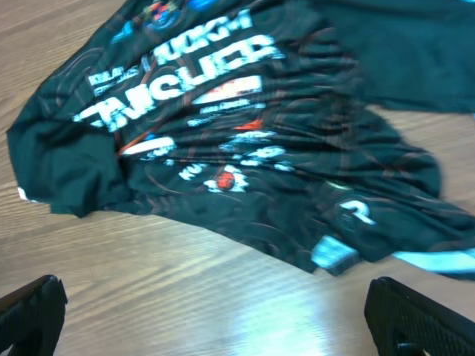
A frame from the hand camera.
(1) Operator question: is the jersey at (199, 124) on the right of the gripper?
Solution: no
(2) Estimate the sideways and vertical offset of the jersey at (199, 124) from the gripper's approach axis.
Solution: left: 2.2 cm, then down: 4.2 cm
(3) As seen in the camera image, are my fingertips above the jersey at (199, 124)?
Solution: no
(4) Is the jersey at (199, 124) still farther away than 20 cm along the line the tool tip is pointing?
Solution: yes
